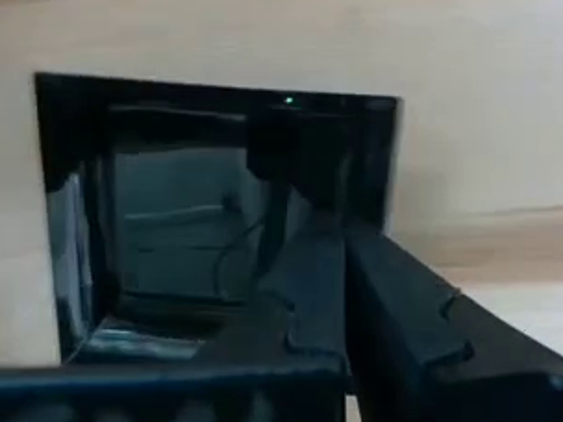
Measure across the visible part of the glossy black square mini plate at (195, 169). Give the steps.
Actual size ≈ 7.2 cm
Edges: (49, 218), (386, 218)
Size in the image = 386 − 49 = 337 px
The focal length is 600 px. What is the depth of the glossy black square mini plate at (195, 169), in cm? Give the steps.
Depth = focal length × actual size / size in the image = 600 × 7.2 / 337 = 12.8 cm
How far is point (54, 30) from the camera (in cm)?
11.6
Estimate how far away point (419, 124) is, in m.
0.117
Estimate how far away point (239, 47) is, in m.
0.114
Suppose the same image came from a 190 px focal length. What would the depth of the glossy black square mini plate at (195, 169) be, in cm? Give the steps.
Depth = focal length × actual size / size in the image = 190 × 7.2 / 337 = 4.1 cm
